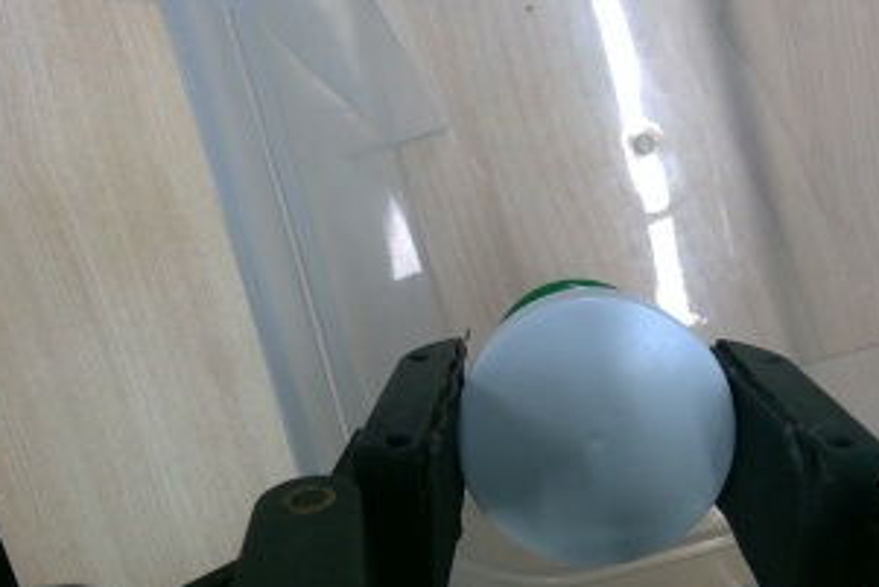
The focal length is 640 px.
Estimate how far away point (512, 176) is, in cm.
18.1
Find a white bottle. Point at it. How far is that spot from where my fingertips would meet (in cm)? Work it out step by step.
Where the fingertips would meet: pixel (583, 387), depth ≈ 11.2 cm
White bottle: pixel (594, 445), depth ≈ 8.5 cm
Ahead = object depth - fingertip depth = 8.5 - 11.2 = -2.7 cm
Right of the fingertips ≈ -0.1 cm
Down from the fingertips ≈ 0.6 cm
Straight-line distance = √(ahead² + right² + down²) = √((-2.7)² + (-0.1)² + 0.6²) = 2.8 cm
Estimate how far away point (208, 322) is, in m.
0.187
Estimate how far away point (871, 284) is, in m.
0.183
